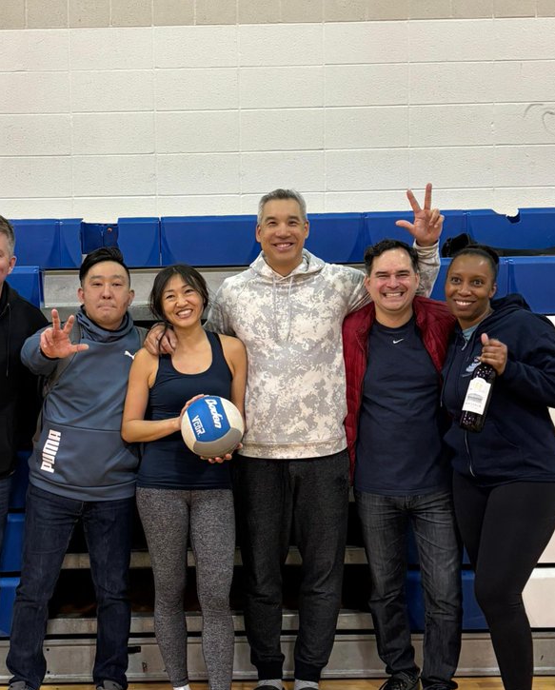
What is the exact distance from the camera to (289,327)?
120 inches

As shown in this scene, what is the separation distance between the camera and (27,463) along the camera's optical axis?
10.8ft

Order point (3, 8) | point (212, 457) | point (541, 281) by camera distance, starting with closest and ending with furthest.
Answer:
point (212, 457), point (541, 281), point (3, 8)

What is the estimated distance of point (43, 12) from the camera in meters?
4.53

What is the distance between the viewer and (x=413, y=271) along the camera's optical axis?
3024 millimetres

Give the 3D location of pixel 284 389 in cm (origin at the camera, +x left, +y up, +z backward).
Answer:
(-2, -14, -300)

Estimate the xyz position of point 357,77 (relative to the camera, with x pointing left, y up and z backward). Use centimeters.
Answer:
(-37, 125, -464)

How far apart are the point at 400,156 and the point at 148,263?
4.43 ft

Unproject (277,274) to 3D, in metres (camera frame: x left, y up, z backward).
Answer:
(0.00, 0.22, -3.08)

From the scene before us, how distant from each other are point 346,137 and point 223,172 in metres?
0.61

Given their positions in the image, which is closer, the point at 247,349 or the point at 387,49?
the point at 247,349

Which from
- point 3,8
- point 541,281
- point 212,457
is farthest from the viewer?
point 3,8

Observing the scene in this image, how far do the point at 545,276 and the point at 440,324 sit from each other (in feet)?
2.31

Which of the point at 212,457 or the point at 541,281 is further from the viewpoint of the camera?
the point at 541,281

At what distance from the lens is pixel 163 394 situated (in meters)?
2.98

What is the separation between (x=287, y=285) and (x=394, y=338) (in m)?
0.38

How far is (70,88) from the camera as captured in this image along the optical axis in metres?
4.55

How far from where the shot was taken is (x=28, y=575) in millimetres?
3067

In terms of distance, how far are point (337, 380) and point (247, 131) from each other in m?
1.95

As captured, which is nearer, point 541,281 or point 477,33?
point 541,281

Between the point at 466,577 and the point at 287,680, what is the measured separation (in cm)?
75

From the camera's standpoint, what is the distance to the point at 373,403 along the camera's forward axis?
308cm

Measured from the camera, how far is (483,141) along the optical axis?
4686 mm
